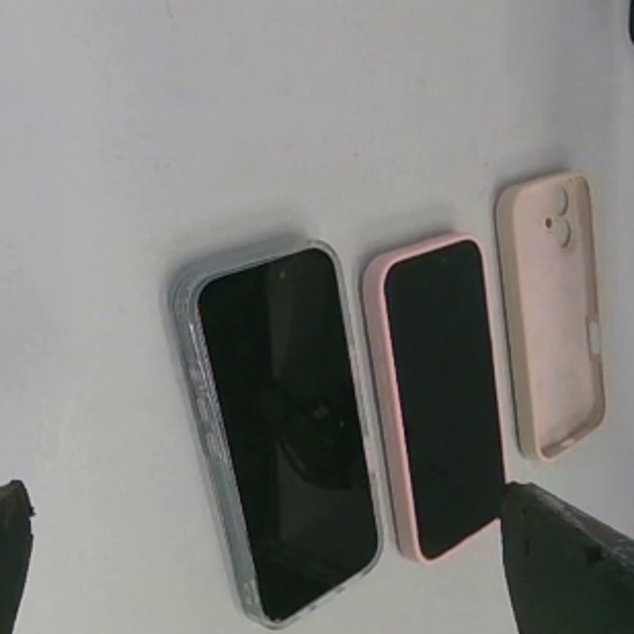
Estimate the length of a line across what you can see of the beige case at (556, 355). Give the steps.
Real span ≈ 15.5 cm
Opposite edges: (542, 179), (564, 451)
Span in pixels = √((564 − 542)² + (451 − 179)²) = 273 px
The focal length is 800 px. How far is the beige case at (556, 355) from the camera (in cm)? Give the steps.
Distance = focal length × real span / span in pixels = 800 × 15.5 / 273 = 45.4 cm
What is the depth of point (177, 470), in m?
0.30
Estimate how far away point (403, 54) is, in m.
0.35
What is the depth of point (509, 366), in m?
0.43
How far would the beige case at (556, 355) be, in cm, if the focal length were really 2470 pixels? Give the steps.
Distance = focal length × real span / span in pixels = 2470 × 15.5 / 273 = 140.2 cm
